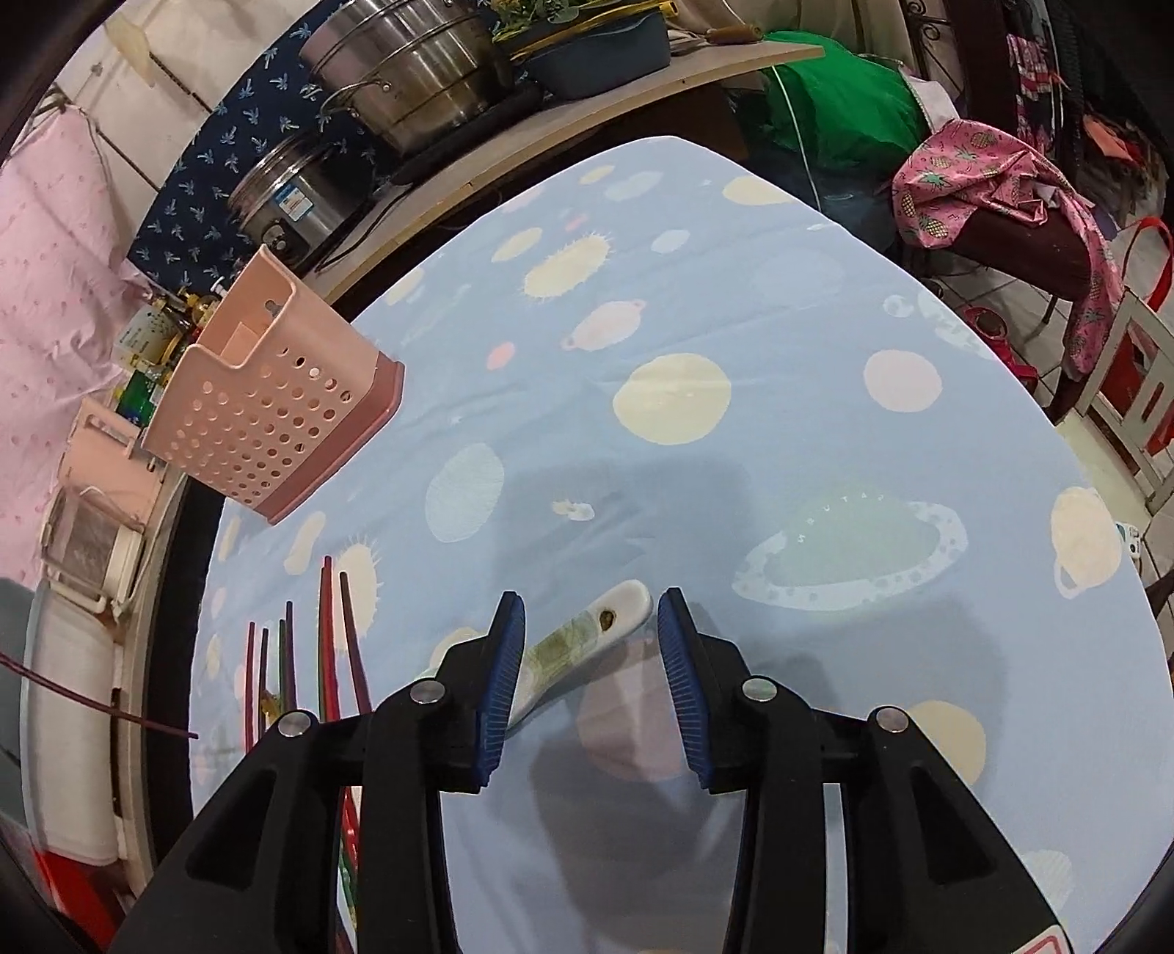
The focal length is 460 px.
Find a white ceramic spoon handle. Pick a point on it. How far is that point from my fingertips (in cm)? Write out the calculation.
Where the fingertips would meet: at (594, 618), depth ≈ 12.9 cm
White ceramic spoon handle: at (588, 632), depth ≈ 14.0 cm
Forward = object depth − fingertip depth = 14.0 − 12.9 = 1.1 cm
Right of the fingertips ≈ -0.2 cm
Down from the fingertips ≈ 0.8 cm
Distance = √(forward² + right² + down²) = √(1.1² + (-0.2)² + 0.8²) = 1.4 cm
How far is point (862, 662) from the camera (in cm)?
10.3
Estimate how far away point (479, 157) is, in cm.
48.4
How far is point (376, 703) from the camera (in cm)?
18.0
